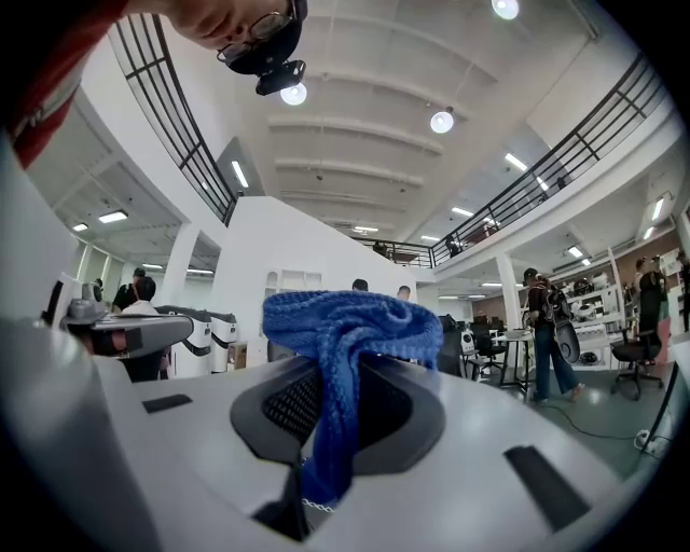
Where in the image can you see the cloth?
[342,356]

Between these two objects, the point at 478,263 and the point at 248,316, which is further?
the point at 478,263

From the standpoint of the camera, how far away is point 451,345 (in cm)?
136.4

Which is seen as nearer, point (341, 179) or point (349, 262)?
point (349, 262)

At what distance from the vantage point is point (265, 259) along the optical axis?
2.63 meters

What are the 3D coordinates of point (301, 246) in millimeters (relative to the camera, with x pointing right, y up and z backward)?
(-791, 491, -2812)

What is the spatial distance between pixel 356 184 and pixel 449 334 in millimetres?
5262

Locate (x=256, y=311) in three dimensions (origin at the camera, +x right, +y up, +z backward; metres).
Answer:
(-1.398, -0.578, -2.318)

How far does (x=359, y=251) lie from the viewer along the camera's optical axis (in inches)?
118.31

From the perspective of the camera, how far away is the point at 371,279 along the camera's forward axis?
2.91 m

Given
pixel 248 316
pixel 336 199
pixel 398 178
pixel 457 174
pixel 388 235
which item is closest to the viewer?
pixel 248 316

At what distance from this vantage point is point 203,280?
4.13 m

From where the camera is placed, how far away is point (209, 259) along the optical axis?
359.9 cm

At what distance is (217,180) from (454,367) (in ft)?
16.23

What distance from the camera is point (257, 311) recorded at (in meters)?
2.32

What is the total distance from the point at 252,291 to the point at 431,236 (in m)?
7.01

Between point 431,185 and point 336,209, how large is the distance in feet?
11.91

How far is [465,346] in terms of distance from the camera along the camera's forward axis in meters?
2.43
